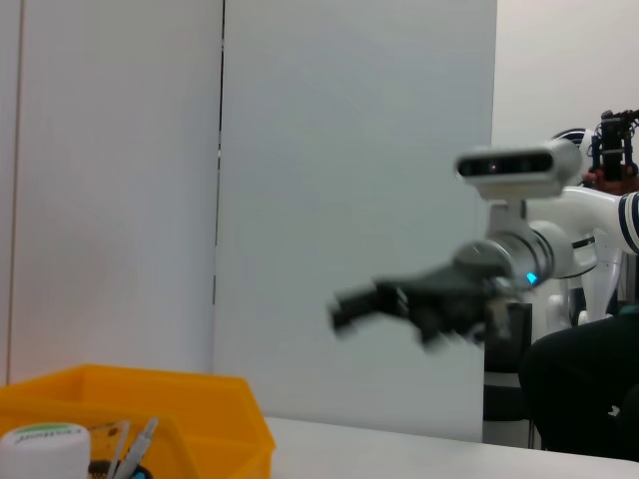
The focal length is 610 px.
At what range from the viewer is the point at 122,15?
0.69 metres

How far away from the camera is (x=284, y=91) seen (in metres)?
0.90

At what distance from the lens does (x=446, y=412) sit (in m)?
0.84

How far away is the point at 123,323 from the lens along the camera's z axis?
713 millimetres

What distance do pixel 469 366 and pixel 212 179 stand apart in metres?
0.46

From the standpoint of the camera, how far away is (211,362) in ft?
3.06

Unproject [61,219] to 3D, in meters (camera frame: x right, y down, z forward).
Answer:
(-0.248, -0.022, 0.606)

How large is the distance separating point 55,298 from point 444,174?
51.7cm

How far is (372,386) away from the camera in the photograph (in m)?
0.86

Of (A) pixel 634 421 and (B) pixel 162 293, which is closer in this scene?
(B) pixel 162 293

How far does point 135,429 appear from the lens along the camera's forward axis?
0.47 meters

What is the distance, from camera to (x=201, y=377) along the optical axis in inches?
23.53

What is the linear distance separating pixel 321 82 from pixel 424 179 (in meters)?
0.21

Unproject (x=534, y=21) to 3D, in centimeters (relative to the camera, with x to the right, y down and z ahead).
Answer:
(100.0, -99.3, 276.5)

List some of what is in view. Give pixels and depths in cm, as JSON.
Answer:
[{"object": "trash can", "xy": [151, 400], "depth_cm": 60.9}]

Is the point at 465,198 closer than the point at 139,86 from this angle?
No

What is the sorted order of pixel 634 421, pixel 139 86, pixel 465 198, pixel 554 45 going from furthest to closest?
pixel 554 45
pixel 634 421
pixel 465 198
pixel 139 86

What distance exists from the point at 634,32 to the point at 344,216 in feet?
7.86
